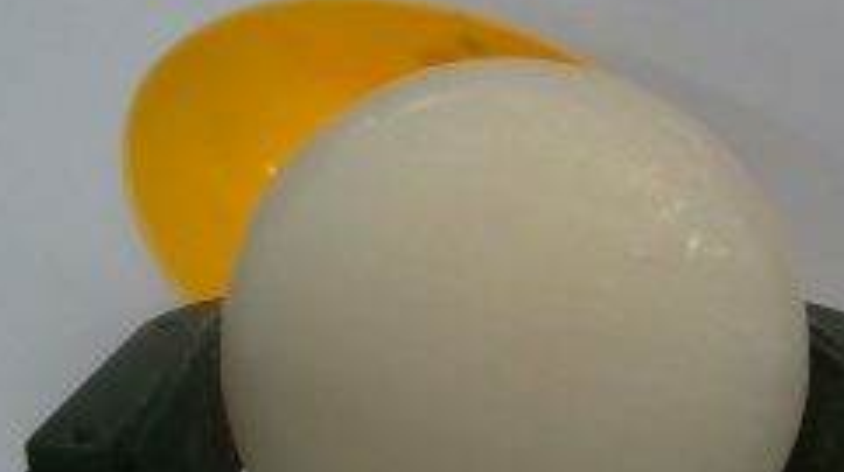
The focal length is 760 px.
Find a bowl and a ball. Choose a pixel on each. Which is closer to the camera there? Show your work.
Bowl: pixel (225, 134), depth ≈ 15.9 cm
Ball: pixel (513, 344), depth ≈ 7.9 cm
Comparison: 7.9 < 15.9
Closer: ball
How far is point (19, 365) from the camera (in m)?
0.21
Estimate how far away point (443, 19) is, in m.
0.14
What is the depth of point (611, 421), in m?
0.08
